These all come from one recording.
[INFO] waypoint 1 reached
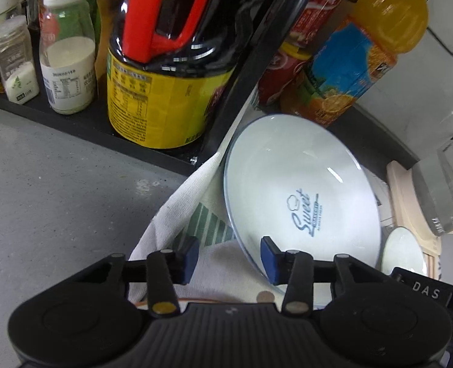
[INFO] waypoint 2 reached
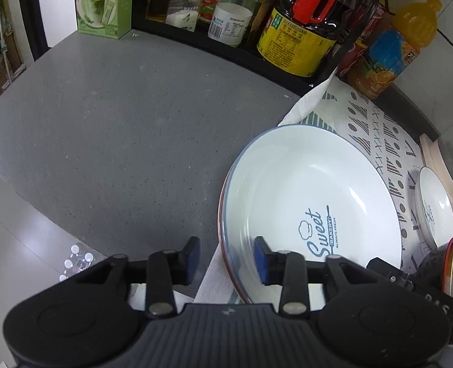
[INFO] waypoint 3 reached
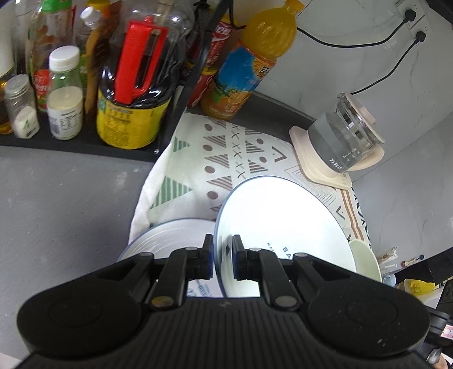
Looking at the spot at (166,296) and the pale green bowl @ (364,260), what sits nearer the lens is the spot at (166,296).
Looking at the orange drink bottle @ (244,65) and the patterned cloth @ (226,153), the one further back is the patterned cloth.
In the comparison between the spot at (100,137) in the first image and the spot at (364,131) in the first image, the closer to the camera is the spot at (100,137) in the first image.
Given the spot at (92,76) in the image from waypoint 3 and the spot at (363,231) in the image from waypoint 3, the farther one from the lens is the spot at (363,231) in the image from waypoint 3.
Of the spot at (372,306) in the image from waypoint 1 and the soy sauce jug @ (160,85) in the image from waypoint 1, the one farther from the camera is the soy sauce jug @ (160,85) in the image from waypoint 1.
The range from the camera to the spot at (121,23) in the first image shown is 100 mm.
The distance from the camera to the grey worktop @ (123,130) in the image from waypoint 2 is 209 mm.
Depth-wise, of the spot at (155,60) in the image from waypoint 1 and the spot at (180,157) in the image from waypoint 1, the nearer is the spot at (155,60) in the image from waypoint 1.
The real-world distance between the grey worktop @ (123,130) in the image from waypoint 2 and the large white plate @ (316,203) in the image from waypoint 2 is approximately 204 mm.
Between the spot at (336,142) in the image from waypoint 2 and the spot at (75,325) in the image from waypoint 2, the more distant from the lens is the spot at (336,142) in the image from waypoint 2.
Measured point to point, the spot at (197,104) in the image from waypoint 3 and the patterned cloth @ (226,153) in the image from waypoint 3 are 122 mm apart.
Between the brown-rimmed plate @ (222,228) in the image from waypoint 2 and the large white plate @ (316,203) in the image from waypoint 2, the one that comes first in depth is the brown-rimmed plate.
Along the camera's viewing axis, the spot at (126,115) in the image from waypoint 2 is 217 mm out.
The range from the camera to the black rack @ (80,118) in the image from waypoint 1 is 170 mm.
